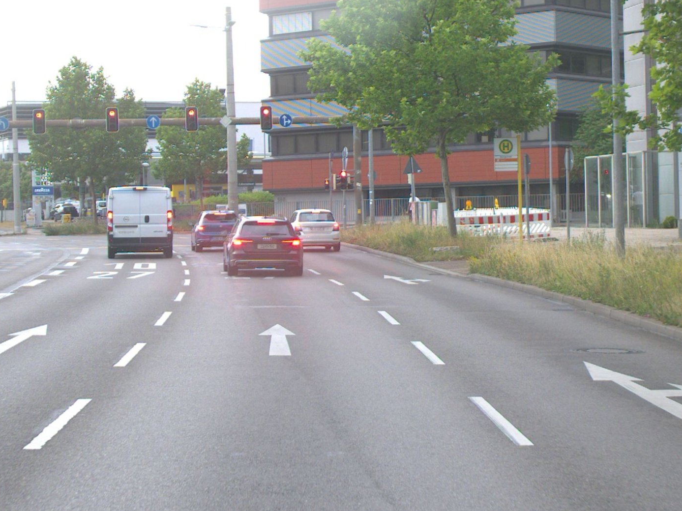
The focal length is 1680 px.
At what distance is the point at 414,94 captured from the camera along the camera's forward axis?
49314 millimetres

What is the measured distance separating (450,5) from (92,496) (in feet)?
143

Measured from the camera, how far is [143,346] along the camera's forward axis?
64.9 ft

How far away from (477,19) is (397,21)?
2436mm

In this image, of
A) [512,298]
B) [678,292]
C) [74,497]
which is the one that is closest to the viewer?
[74,497]

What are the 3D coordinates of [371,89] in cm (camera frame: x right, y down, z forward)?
(94, -500, 5098)

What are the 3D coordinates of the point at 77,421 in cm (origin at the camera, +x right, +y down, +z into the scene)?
(-201, 126, 1282)

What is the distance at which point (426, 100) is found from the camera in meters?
50.2

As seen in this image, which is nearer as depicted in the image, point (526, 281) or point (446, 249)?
point (526, 281)

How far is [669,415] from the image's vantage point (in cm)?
1352

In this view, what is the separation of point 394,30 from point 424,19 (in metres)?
1.05

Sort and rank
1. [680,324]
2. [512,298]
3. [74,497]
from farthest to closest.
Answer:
[512,298] → [680,324] → [74,497]

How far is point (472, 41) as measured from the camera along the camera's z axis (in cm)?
4919

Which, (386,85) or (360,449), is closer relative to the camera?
(360,449)

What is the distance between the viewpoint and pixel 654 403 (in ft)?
46.7

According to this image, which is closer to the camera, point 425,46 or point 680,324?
point 680,324

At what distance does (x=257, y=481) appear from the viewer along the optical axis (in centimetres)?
1004

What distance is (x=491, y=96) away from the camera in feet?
183

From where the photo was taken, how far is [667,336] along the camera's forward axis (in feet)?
72.2

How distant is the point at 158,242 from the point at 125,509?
142ft

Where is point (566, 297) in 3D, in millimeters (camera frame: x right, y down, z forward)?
(4009, 733, 29948)

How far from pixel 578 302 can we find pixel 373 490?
19.2 m

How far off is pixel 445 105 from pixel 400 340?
102ft
